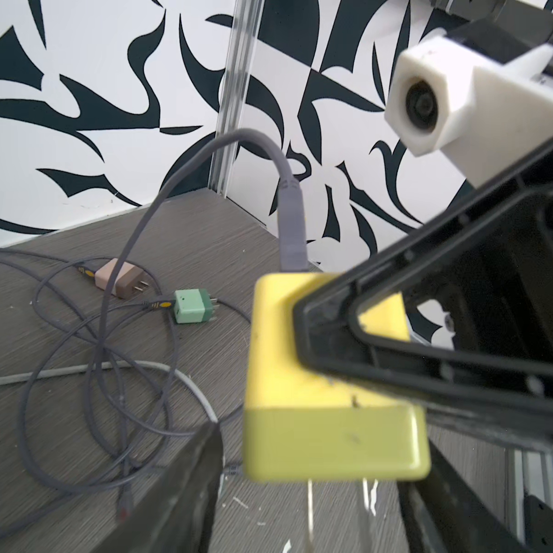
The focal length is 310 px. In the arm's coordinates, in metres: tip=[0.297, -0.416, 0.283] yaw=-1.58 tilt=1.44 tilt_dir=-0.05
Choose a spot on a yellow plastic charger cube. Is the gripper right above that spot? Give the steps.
Yellow plastic charger cube: pixel (330, 430)
Spot straight below the gripper: (302, 441)
Error right in the image ~ -0.004 m
Error up in the image ~ -0.013 m, ignoring height (the point only appears above the landing spot because of the viewpoint)
Image right, in the arm's axes = (cos(yaw), sin(yaw)) = (cos(-1.58), sin(-1.58)) = (-0.009, -1.000)
Image up, in the arm's axes = (-sin(yaw), cos(yaw)) = (1.000, -0.009)
Move = error right * image right + error up * image up = -0.004 * (-0.009, -1.000) + (-0.013) * (1.000, -0.009) = (-0.013, 0.004) m
Goal = tip + move = (0.297, -0.416) + (-0.013, 0.004) = (0.284, -0.412) m
Distance to move = sqrt((-0.013)**2 + 0.004**2) = 0.014 m
Lined up (within 0.02 m)? 0.014 < 0.02, so yes
